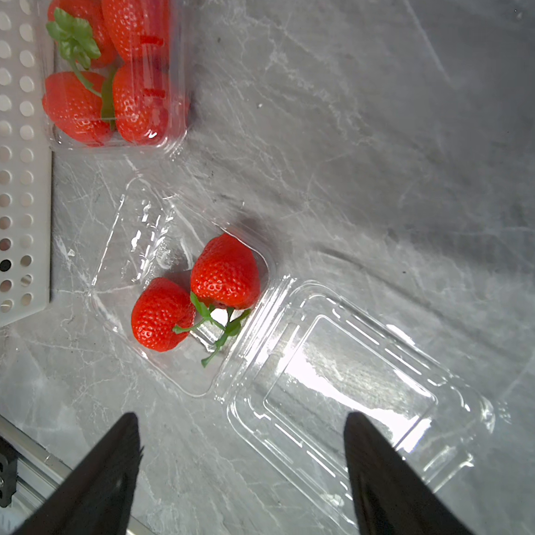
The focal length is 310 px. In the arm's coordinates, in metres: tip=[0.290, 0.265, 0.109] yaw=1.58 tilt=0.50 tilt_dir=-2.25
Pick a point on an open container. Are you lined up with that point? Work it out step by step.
Open container: pixel (134, 241)
Going straight down, the gripper lands at: (308, 321)
Error right in the picture ≈ -0.126 m
Error up in the picture ≈ 0.038 m
Picture right, in the arm's axes = (cos(yaw), sin(yaw)) = (cos(1.58), sin(1.58)) = (-0.009, 1.000)
Picture up, in the arm's axes = (-sin(yaw), cos(yaw)) = (-1.000, -0.009)
Move = error right × picture right + error up × picture up = -0.126 × (-0.009, 1.000) + 0.038 × (-1.000, -0.009) = (-0.037, -0.126) m
New position = tip + move = (0.290, 0.265) + (-0.037, -0.126) = (0.253, 0.139) m
Length of the move = √((-0.037)² + (-0.126)²) = 0.131 m
Lined up (within 0.02 m)? 0.131 ≥ 0.02, so no
